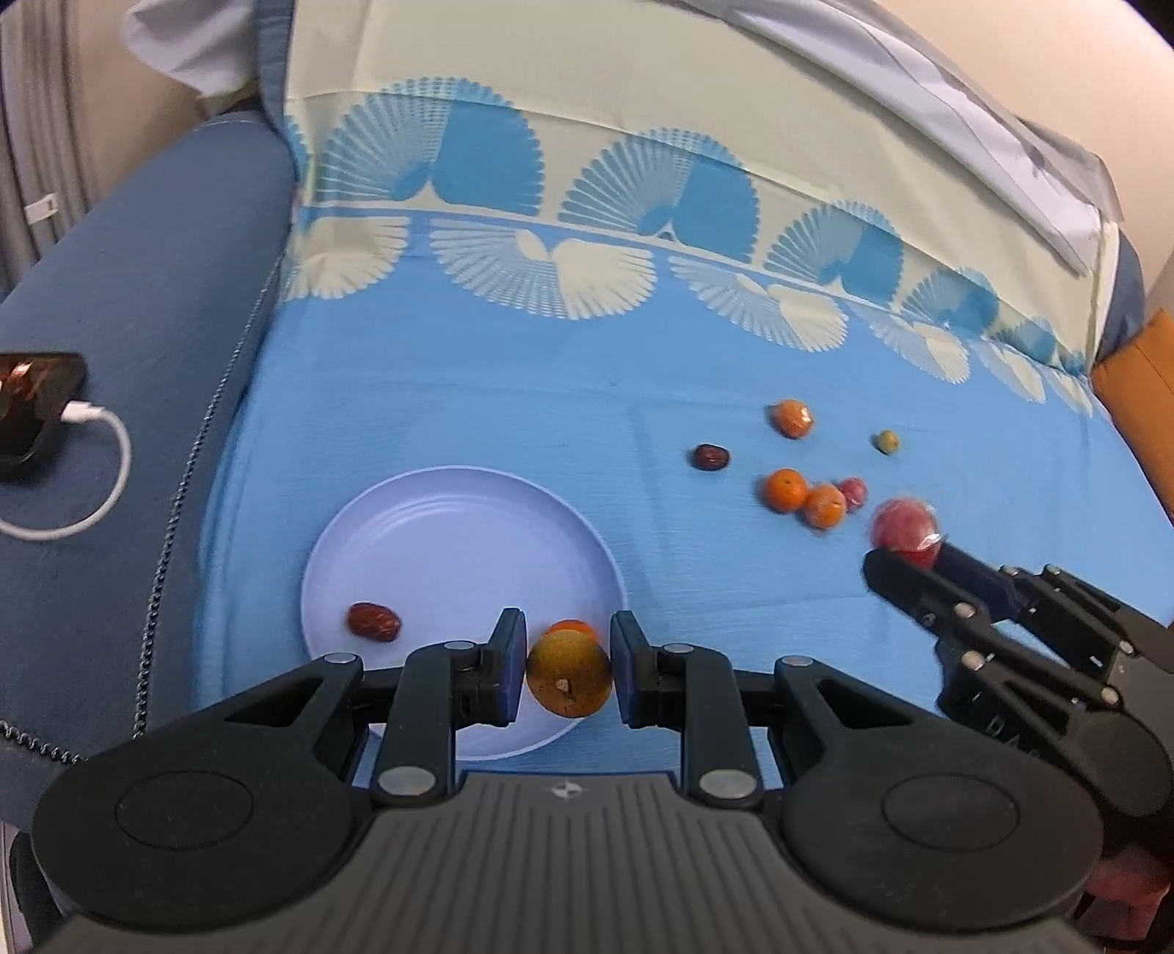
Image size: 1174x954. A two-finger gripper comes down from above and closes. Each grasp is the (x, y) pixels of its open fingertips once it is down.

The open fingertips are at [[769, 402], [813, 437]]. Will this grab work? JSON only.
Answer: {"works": true}

